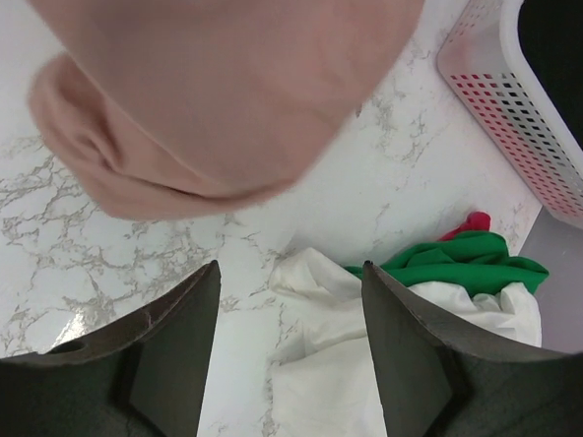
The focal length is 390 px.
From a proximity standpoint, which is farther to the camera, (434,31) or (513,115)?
(434,31)

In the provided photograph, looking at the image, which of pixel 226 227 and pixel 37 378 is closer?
pixel 37 378

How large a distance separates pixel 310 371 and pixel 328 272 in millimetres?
79

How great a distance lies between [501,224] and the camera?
1.416 ft

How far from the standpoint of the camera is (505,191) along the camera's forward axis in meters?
0.429

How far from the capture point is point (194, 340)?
4.35 inches

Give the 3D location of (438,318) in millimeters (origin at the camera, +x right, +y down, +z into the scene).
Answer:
(35, 24, 90)

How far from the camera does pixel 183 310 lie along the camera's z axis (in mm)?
100

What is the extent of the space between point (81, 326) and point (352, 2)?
0.969ft

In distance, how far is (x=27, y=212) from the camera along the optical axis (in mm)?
238

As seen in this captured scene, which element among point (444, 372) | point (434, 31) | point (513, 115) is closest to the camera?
point (444, 372)

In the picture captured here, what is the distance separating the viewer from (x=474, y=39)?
0.984 ft

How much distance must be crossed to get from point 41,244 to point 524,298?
38.1 centimetres

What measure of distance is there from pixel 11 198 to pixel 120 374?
22.4cm

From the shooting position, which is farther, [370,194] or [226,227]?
[370,194]

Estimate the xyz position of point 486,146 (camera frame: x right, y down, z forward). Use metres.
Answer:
(0.209, -0.077, 0.408)

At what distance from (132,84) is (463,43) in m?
0.262

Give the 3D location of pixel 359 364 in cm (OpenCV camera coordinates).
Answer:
(5.3, 11.2, 29.4)

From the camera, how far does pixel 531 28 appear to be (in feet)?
1.049

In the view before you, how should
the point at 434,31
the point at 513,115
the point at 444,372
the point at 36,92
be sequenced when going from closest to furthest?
the point at 444,372 → the point at 36,92 → the point at 513,115 → the point at 434,31

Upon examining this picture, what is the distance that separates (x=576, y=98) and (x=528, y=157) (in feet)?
0.212

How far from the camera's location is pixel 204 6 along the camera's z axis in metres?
0.251

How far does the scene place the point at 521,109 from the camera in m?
0.315
